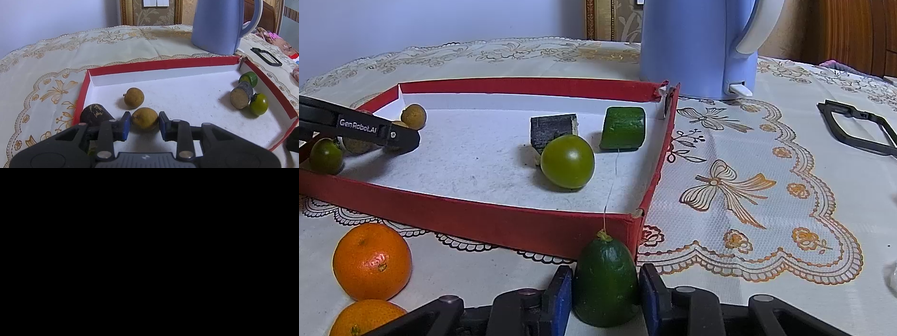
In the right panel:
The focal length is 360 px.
Planning a pinch grasp on the cucumber chunk at pixel x=622, y=129: how wide is it, in cm? Round it.
3 centimeters

What's the distance to the blue kettle at pixel x=699, y=2 from the camera position, in cm? Round it.
33 centimeters

